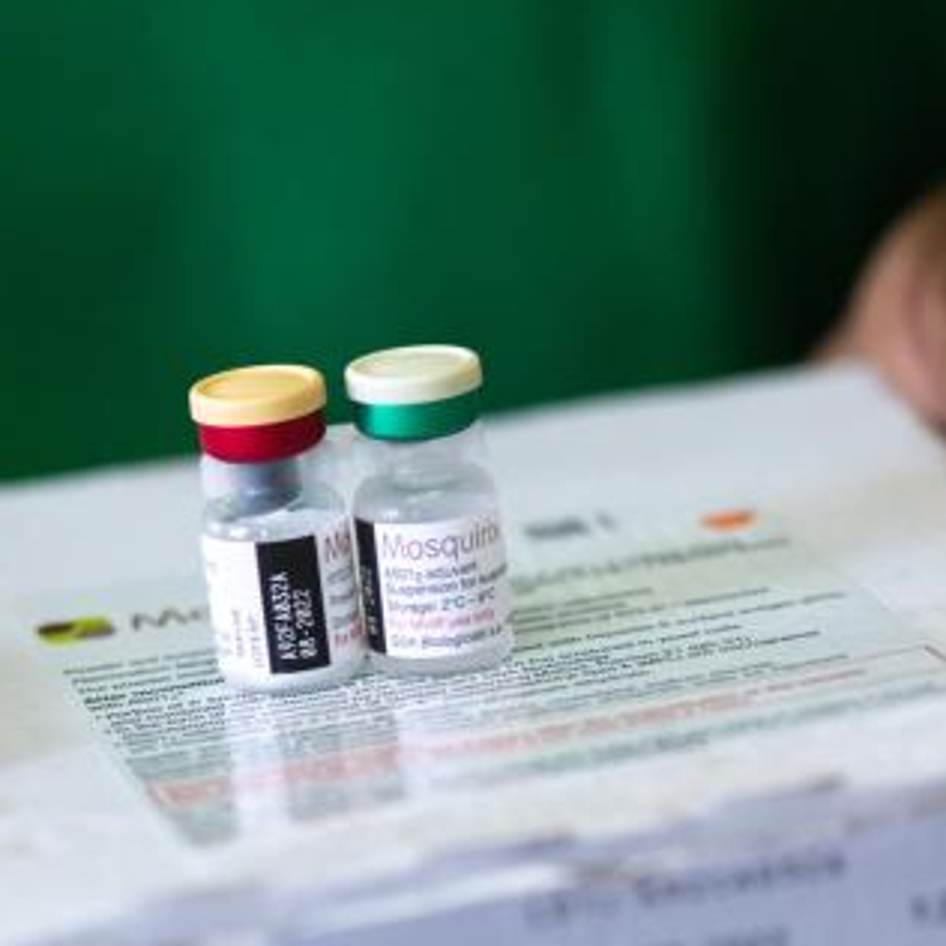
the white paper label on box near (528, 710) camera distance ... 37.4cm
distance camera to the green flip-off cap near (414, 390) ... 37.7cm
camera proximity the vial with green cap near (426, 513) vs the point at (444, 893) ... the point at (444, 893)
